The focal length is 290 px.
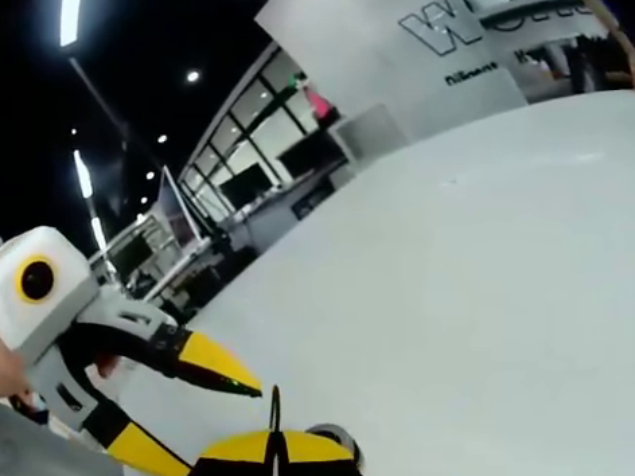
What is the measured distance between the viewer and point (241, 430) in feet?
0.597

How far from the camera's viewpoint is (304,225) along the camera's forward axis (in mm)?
718

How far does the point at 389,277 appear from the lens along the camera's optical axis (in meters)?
0.278

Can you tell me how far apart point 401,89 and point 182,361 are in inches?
73.70

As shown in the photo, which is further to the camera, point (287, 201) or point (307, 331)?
point (287, 201)

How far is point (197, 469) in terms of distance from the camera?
2.13 inches

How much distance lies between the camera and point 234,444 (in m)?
0.072

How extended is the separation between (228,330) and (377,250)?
24.2 cm

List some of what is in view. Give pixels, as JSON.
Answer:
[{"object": "thin black rubber ring", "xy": [275, 406]}]

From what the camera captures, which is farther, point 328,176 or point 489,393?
point 328,176

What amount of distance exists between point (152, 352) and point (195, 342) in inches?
1.03

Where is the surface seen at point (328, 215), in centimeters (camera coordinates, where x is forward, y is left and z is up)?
(65.1, -2.7, 5.1)

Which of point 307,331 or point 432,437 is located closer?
point 432,437

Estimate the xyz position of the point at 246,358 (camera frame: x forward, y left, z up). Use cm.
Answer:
(28.5, 7.6, -13.1)

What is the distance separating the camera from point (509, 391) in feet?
0.352

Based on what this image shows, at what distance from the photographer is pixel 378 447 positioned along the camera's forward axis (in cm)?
12.2

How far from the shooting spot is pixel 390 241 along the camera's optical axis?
1.153ft

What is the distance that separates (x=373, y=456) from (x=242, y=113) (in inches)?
135.23
